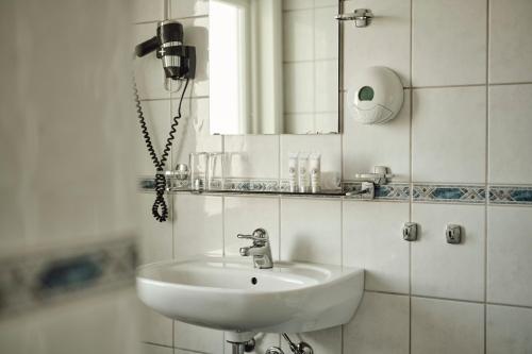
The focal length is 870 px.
Could you estimate how far the sink basin at (251, 295) is from the camera?
1: 0.50 m 2: 1.96 m 3: 0.99 m 4: 0.25 m
2
Could you estimate how far the toiletry bottle at (315, 172) is from the camera?
1: 2.20 m 2: 1.02 m
1
Could you estimate how far the hair dryer at (170, 50) is from the camera?
1: 3.73 m 2: 1.60 m 3: 2.44 m
3
Could you estimate how far the coiled black cord at (159, 162) is from the camera?
1: 2.53 m 2: 1.23 m
1
Could you estimate how far the round wall dispenser at (376, 96) is from the camera?
1: 2.12 m 2: 4.28 m
1
